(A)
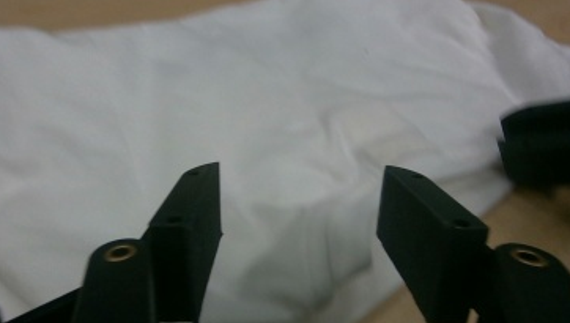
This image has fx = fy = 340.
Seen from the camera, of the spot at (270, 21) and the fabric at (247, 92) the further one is the spot at (270, 21).
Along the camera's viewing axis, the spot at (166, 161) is 16cm out.
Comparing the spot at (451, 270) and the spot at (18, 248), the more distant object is the spot at (18, 248).
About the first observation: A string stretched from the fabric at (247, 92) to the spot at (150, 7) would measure 14cm.
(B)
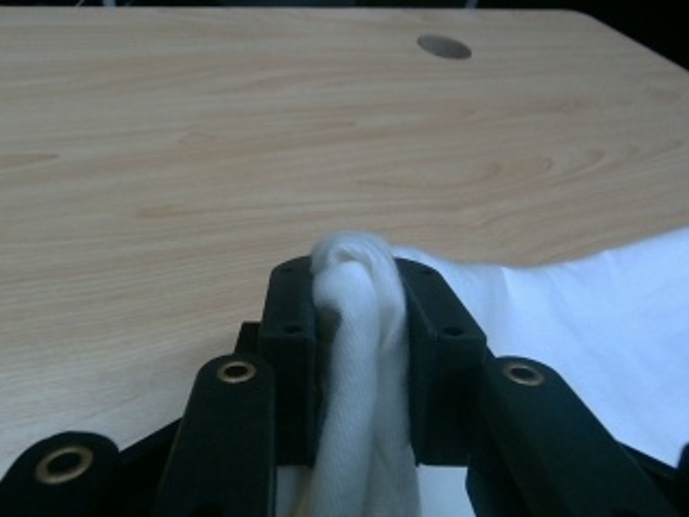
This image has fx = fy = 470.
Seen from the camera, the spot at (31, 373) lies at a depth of 15cm.
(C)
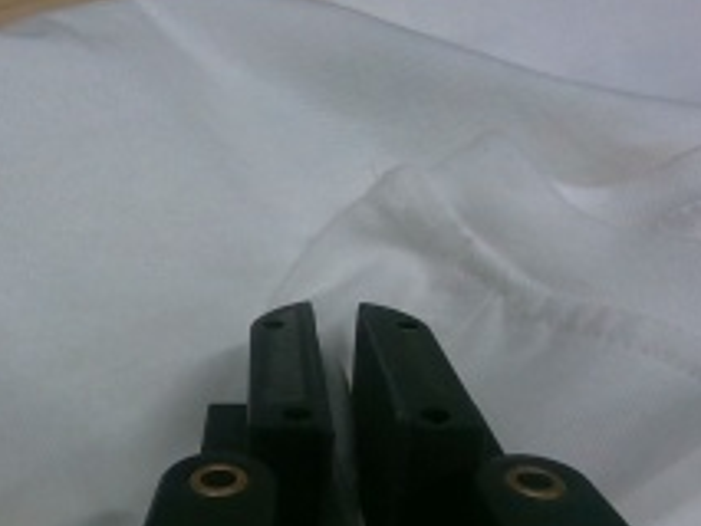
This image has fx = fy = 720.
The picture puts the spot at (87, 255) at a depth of 14cm.
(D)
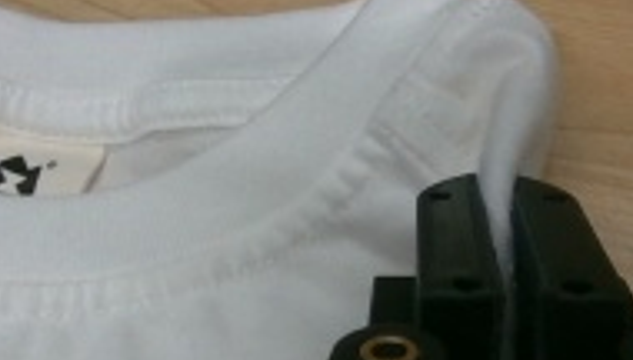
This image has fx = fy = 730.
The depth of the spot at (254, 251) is 10cm.
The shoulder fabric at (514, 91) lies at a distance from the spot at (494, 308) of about 3cm.
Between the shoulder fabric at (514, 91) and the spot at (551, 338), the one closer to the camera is the spot at (551, 338).
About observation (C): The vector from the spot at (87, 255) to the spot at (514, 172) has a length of 10cm.
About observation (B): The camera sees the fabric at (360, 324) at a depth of 9cm.
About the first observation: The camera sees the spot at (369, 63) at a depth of 23cm.
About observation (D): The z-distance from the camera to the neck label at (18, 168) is 12cm.
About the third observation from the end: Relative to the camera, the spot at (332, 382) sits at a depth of 8cm.
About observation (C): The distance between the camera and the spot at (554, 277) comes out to 15cm.
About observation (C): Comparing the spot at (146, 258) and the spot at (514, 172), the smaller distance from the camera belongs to the spot at (146, 258).
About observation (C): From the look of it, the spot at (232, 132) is 17cm from the camera.
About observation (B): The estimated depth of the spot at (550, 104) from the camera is 38cm.
